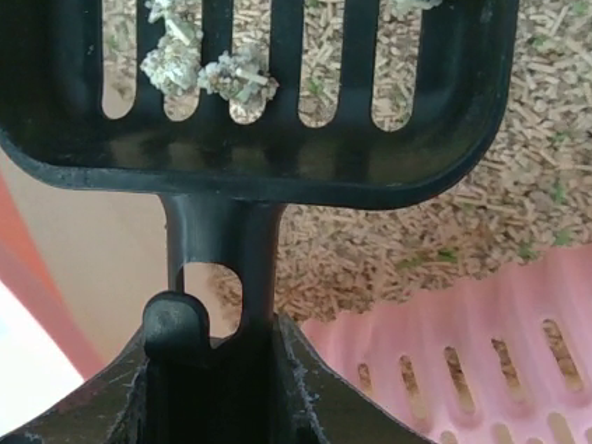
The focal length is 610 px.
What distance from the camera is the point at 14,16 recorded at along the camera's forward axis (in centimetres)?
12.3

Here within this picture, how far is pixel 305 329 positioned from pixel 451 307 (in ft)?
0.149

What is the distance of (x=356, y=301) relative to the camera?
0.806 feet

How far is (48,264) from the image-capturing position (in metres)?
0.200

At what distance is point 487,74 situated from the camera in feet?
0.387

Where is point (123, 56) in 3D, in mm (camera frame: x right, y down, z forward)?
(-39, -37, 134)

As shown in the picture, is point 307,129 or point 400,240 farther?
point 400,240

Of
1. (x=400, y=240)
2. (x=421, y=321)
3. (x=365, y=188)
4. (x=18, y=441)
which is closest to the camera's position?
(x=18, y=441)

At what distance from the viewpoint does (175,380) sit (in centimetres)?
11.7

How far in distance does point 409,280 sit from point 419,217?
0.083 feet

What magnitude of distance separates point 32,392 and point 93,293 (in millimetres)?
197

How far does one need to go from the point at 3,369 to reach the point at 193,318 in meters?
0.305

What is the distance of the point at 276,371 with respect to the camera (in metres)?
0.116

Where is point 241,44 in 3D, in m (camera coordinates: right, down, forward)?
(-0.012, -0.038, 0.130)

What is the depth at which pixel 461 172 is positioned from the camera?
11.4 cm

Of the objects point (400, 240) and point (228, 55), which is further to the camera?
point (400, 240)

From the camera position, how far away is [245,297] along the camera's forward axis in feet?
0.398

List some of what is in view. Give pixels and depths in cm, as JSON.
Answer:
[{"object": "scoop", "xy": [249, 59], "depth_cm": 13.0}]
